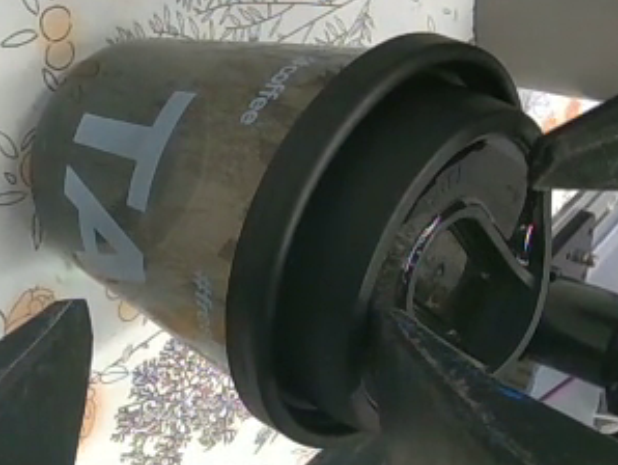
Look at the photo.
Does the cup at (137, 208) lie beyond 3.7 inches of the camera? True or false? true
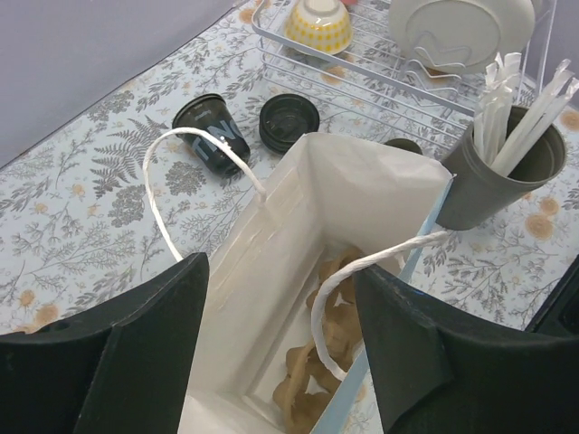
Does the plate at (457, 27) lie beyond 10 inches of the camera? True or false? true
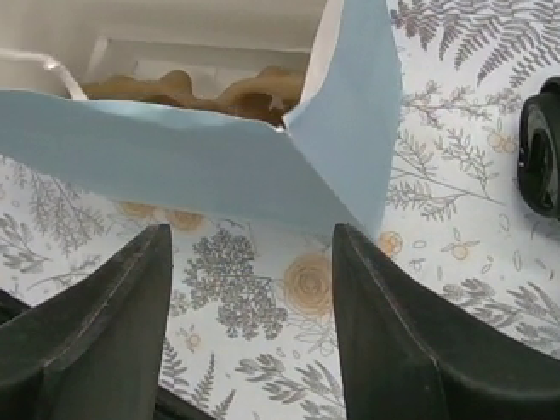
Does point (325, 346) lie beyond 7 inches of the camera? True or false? true
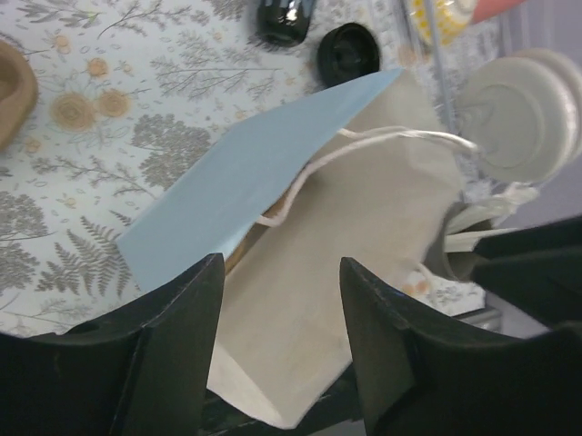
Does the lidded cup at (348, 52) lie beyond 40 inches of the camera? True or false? false
